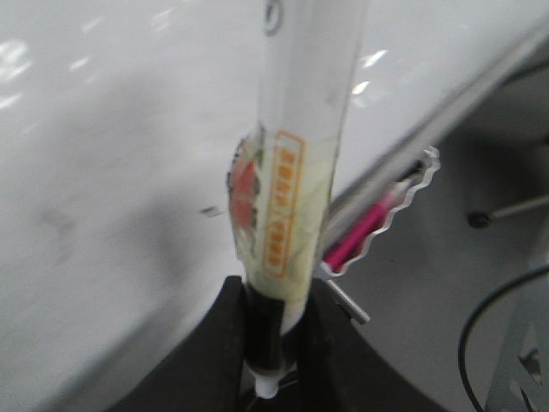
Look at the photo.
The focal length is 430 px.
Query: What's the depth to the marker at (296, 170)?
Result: 71 millimetres
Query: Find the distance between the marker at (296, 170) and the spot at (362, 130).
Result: 164 millimetres
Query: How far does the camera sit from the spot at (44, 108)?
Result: 118 millimetres
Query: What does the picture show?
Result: A dark gripper holds a white, tube-like object with a red and orange printed label over a pale surface, with a bright pink item and a dark cable nearby.
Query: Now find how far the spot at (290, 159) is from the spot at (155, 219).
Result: 87 millimetres
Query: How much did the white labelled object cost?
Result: Can't tell from the photo.
